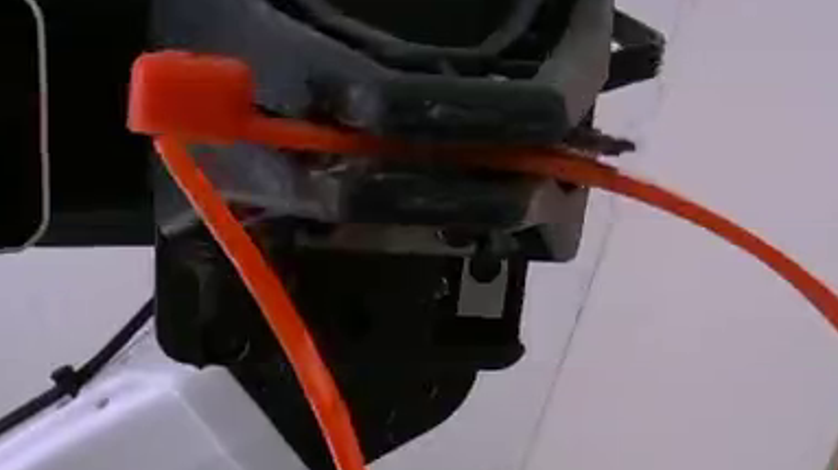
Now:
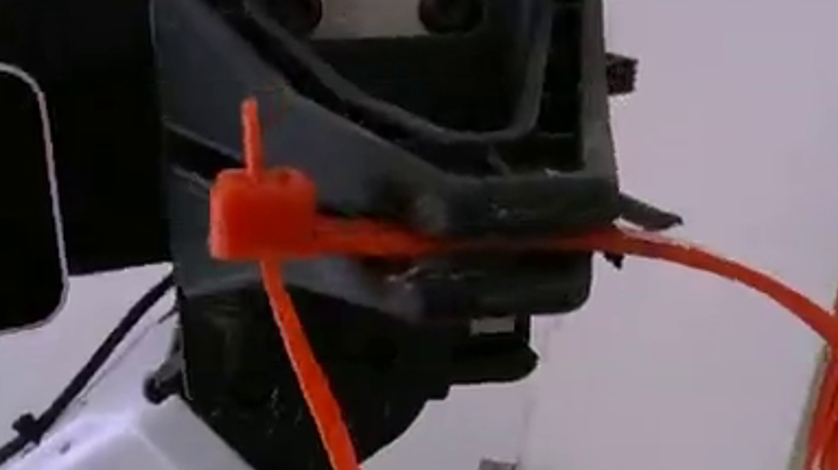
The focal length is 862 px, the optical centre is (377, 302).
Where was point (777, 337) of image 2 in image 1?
[805, 396]
